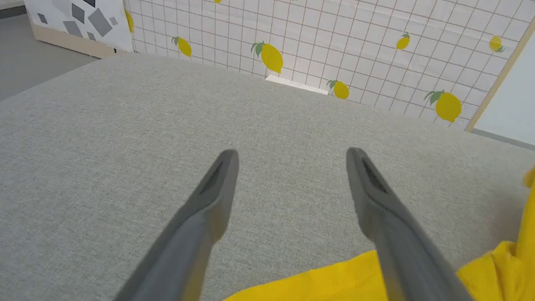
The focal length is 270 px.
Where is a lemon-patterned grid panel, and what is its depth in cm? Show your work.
Pixel: (344, 19)
Endpoints: (133, 37), (521, 37)
Size in pixels = 521 - 133 = 388 px
Actual size ≈ 123.1 cm
Depth = focal length × actual size / size in pixels = 270 × 123.1 / 388 = 85.7 cm
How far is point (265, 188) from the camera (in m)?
0.229
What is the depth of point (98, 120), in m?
0.276
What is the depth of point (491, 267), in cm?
17.3
